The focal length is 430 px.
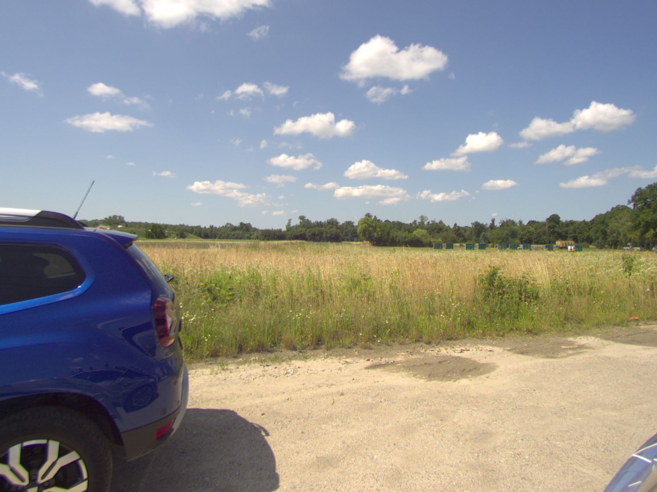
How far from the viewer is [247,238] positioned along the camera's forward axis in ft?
108

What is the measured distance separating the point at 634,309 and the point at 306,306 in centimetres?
728

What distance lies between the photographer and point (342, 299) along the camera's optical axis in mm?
7344

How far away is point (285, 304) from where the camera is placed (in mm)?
7264

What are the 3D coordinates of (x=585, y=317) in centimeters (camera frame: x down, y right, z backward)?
(136, 511, -888)

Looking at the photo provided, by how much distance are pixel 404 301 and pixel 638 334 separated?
4.15 meters

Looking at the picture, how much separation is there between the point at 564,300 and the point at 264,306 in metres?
6.26

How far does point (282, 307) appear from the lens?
730cm

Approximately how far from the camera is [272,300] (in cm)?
770

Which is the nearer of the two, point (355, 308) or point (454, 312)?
point (355, 308)

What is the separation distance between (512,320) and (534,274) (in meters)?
4.42

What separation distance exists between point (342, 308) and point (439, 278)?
262 cm

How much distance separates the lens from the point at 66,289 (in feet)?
7.05

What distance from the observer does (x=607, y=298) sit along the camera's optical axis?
10039mm

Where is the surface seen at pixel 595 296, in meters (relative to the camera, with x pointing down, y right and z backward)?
(1.05, 5.83, -9.76)

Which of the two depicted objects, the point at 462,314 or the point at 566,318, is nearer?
the point at 462,314

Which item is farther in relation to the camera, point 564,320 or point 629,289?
point 629,289

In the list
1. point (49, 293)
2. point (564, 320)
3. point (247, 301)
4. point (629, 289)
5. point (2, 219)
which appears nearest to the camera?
point (49, 293)

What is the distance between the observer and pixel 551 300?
9.29 meters

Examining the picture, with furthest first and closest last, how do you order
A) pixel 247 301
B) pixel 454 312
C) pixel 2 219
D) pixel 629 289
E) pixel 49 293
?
pixel 629 289 > pixel 454 312 > pixel 247 301 > pixel 2 219 > pixel 49 293

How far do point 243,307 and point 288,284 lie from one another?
75.7 inches

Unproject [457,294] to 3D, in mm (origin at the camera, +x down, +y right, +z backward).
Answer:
(856, 2328, -7967)

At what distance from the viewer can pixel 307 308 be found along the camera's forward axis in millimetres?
6987
